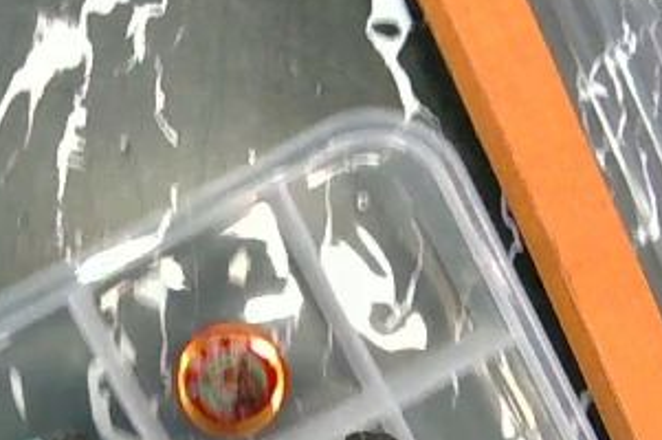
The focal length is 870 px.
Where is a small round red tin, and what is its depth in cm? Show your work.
Position in the image: (234, 379)
Endpoints: (233, 324), (233, 438)
Apparent size = 438 - 324 = 114 px
True size ≈ 2.6 cm
Distance from the camera = focal length × true size / apparent size = 870 × 2.6 / 114 = 19.8 cm
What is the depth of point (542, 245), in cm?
18.6
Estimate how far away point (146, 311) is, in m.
0.203
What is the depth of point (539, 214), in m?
0.183
